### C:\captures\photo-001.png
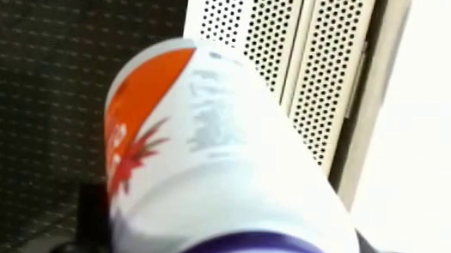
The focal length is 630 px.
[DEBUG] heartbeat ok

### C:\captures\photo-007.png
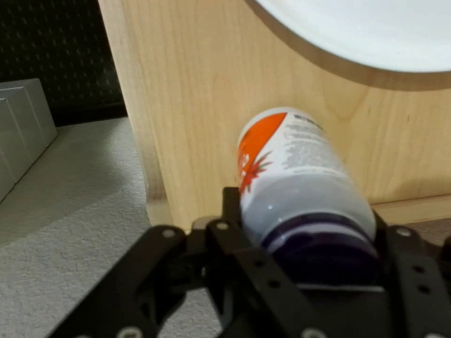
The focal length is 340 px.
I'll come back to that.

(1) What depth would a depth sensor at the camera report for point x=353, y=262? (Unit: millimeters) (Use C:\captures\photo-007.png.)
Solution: 109
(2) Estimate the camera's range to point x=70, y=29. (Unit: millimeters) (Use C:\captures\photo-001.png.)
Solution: 1112
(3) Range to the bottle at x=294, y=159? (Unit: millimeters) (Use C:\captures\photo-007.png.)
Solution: 144
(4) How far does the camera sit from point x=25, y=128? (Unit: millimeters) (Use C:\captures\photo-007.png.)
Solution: 662
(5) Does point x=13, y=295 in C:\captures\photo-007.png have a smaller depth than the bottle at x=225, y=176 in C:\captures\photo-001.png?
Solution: no
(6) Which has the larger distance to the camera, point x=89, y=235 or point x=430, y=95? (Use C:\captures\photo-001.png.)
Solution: point x=430, y=95
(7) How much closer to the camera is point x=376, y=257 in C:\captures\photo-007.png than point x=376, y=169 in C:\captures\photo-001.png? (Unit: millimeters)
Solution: 343
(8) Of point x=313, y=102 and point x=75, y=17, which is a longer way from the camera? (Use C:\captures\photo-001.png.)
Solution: point x=75, y=17
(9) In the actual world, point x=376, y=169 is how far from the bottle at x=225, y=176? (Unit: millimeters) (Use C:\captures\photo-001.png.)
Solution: 336
